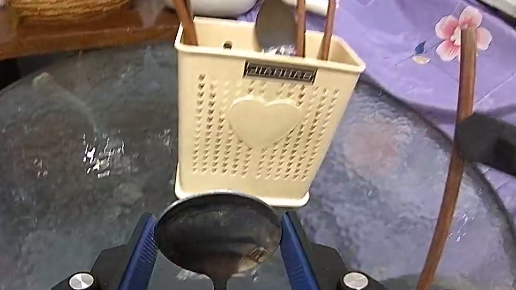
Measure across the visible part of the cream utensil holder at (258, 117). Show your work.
Real span ≈ 13.1 cm
Opposite edges: (178, 106), (339, 121)
Span in the image = √((339 − 178)² + (121 − 106)²) = 162 px
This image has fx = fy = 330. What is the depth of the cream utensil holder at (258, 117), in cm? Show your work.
Depth = focal length × real span / span in the image = 330 × 13.1 / 162 = 26.7 cm
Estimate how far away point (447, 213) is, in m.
0.112
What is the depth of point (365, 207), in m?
0.328
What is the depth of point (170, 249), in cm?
11.6
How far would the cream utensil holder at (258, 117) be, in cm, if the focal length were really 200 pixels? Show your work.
Depth = focal length × real span / span in the image = 200 × 13.1 / 162 = 16.2 cm
